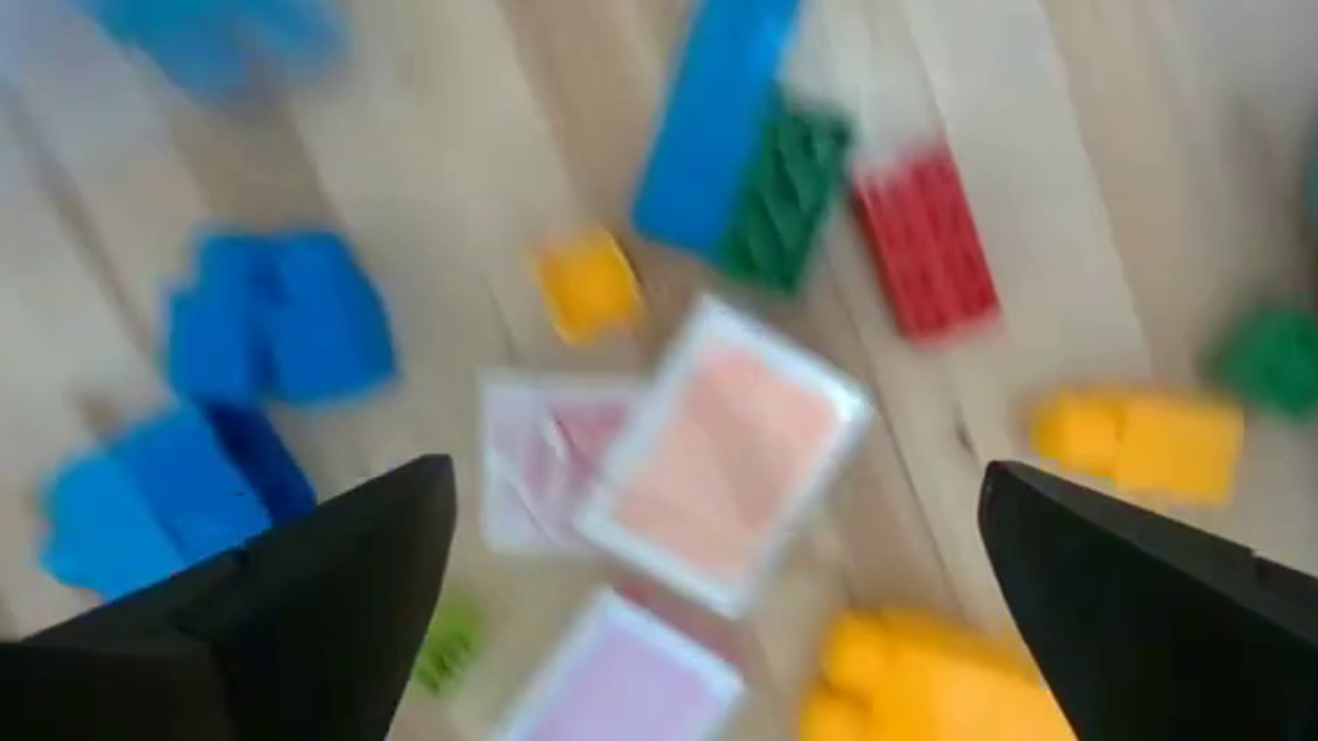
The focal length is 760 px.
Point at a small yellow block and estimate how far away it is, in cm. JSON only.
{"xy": [587, 276], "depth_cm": 26.7}
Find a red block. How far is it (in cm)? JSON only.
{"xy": [911, 202], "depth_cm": 25.2}
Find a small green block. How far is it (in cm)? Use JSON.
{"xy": [1282, 360], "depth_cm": 25.3}
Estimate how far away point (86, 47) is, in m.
0.276
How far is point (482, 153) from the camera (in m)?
0.276
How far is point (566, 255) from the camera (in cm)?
26.6
